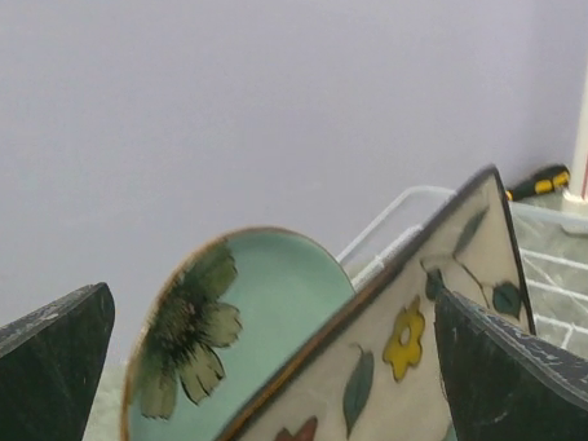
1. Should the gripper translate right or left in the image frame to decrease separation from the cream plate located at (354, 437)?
Right
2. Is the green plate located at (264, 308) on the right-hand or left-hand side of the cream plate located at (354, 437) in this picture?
Left
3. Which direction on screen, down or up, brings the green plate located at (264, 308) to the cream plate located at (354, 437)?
Down
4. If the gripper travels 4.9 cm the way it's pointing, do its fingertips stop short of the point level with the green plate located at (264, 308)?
Yep
